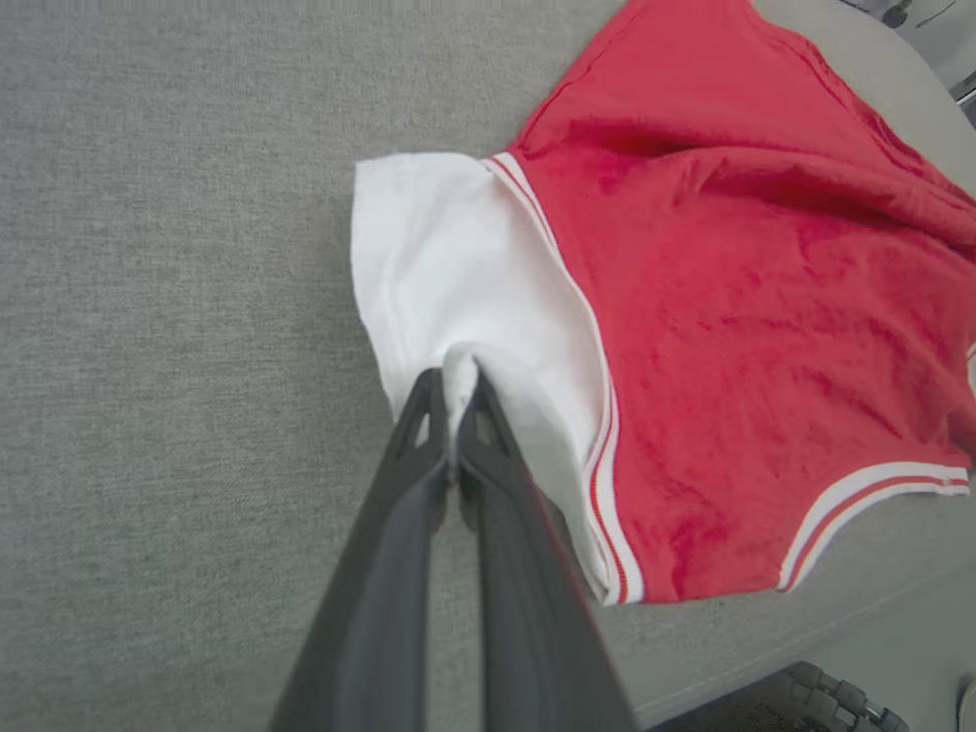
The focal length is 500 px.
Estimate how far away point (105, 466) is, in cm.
13.4
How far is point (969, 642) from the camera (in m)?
0.590
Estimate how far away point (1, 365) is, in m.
0.132
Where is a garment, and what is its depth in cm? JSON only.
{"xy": [717, 281], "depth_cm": 22.2}
